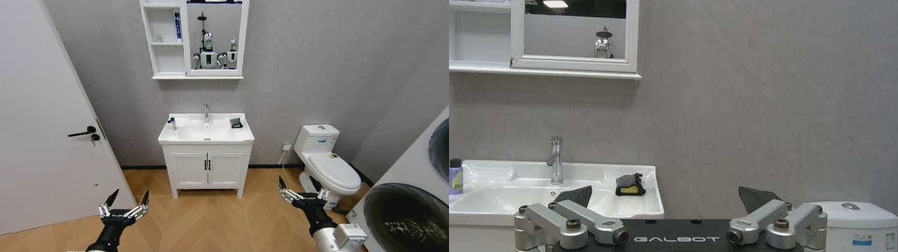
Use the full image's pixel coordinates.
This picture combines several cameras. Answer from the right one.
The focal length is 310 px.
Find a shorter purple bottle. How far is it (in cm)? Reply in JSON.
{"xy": [454, 177], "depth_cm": 104.4}
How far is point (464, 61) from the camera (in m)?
1.25
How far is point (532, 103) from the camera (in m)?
1.28
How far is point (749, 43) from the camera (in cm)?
131.2
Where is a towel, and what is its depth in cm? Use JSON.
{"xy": [630, 185], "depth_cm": 113.7}
